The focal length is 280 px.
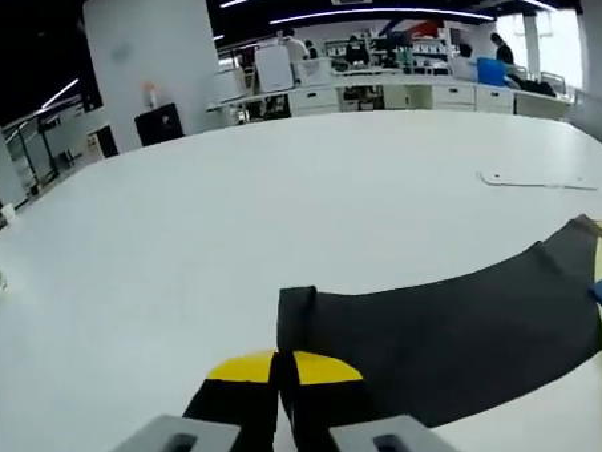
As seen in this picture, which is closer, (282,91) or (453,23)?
(282,91)

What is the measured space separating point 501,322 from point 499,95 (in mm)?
2491

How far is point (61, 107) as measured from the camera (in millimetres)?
3712

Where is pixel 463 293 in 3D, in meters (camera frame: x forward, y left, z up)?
(0.206, -0.139, -0.056)

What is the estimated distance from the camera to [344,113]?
35.93 inches

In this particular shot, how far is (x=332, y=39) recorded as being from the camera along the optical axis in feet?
18.43

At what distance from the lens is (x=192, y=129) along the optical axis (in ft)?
7.60

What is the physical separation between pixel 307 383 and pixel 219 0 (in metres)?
5.53

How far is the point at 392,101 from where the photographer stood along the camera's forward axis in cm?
428.2

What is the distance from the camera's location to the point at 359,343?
0.19 m

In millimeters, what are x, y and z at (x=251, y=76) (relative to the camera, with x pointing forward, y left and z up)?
(2235, 417, 1343)

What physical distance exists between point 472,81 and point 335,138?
2.46 m

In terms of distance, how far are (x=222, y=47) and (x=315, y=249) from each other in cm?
696.8

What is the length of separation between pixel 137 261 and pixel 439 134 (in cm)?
66.7

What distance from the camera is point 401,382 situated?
155 mm

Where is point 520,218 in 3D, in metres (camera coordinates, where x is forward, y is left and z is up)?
(0.279, -0.283, 0.012)

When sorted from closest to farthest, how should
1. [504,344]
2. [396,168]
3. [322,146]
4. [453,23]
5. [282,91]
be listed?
[504,344]
[396,168]
[322,146]
[282,91]
[453,23]

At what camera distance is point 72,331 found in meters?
0.22

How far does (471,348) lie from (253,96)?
7.897ft

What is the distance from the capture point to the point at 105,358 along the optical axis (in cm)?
19.2

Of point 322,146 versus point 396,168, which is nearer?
point 396,168

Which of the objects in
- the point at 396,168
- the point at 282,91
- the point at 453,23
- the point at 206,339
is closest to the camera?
the point at 206,339

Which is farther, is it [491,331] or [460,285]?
[460,285]
